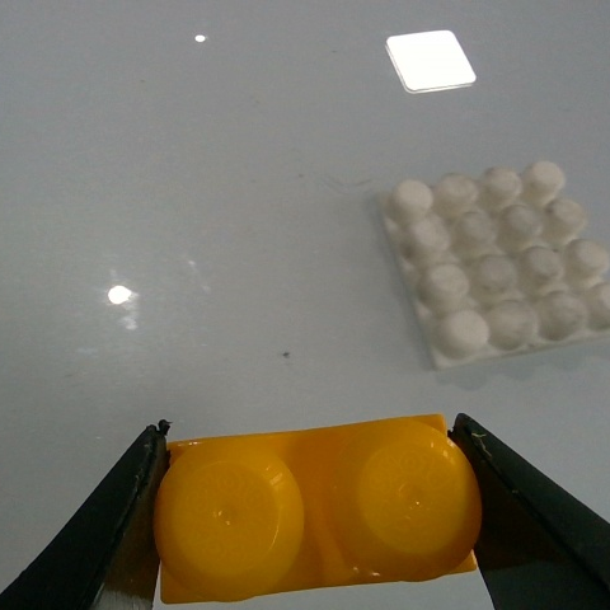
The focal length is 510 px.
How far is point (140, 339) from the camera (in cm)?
31.0
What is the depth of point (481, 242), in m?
0.315
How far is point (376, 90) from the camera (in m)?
0.405
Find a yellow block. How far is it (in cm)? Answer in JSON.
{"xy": [372, 501], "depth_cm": 8.3}
